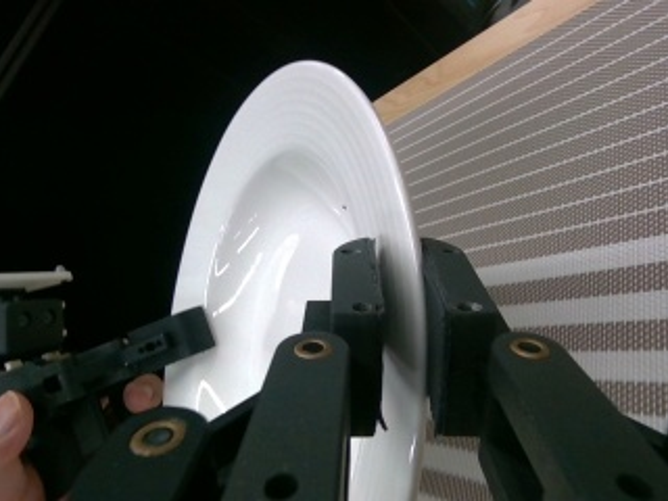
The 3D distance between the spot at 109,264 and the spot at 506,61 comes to 110.6 centimetres.
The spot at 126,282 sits 117.7 centimetres from the camera.
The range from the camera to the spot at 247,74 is 143.1 centimetres.
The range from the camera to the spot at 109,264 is 115.7 centimetres.
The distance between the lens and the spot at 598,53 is 23.1 centimetres.
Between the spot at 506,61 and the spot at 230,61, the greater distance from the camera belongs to the spot at 230,61.
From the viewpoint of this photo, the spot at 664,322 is 15.8 centimetres away.
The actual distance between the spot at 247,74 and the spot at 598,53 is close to 134.5 centimetres.
